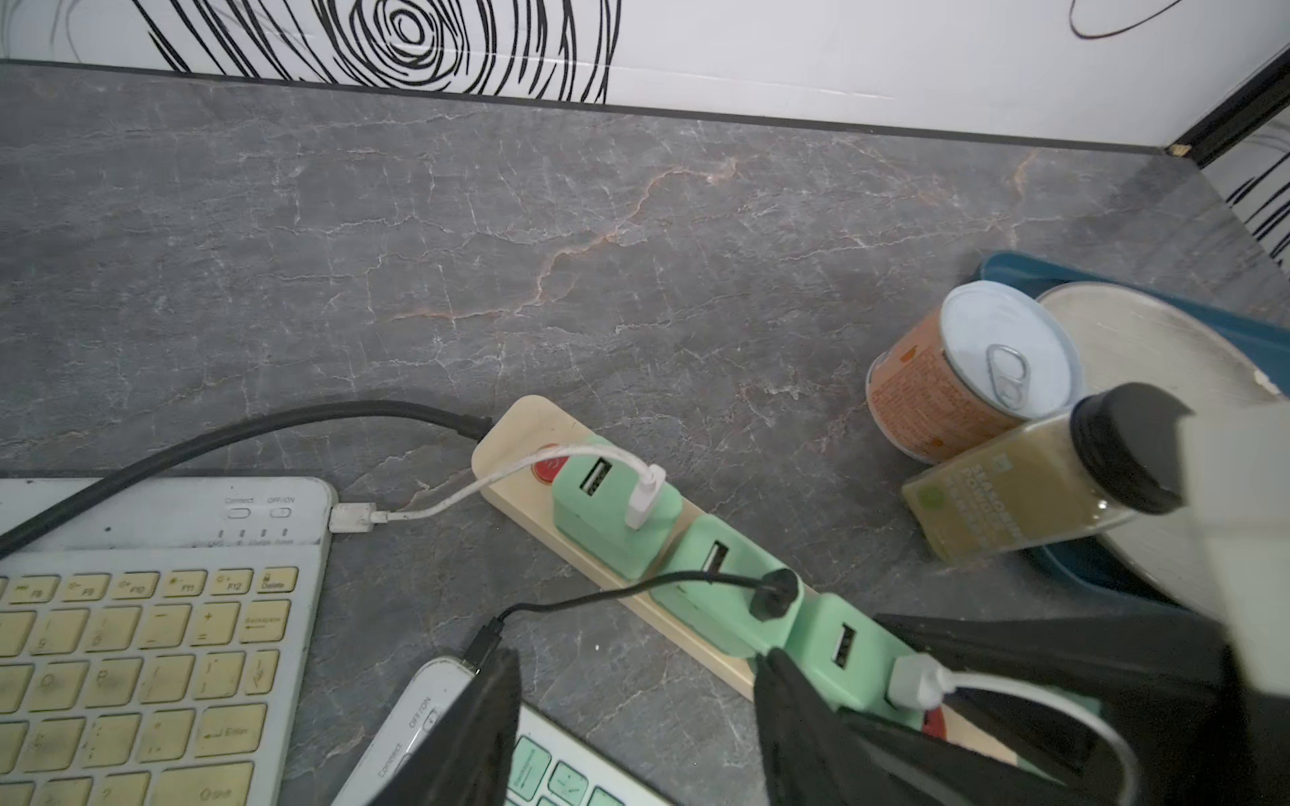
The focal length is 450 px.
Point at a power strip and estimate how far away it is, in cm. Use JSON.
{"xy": [535, 424], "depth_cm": 20.3}
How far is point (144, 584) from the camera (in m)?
0.178
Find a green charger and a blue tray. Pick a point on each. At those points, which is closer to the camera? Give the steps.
Green charger: pixel (593, 485), depth ≈ 15.0 cm
Blue tray: pixel (1082, 561), depth ≈ 24.5 cm
Depths: 15.0 < 24.5
Closer: green charger
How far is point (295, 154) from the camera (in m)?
0.280
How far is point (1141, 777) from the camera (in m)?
0.120
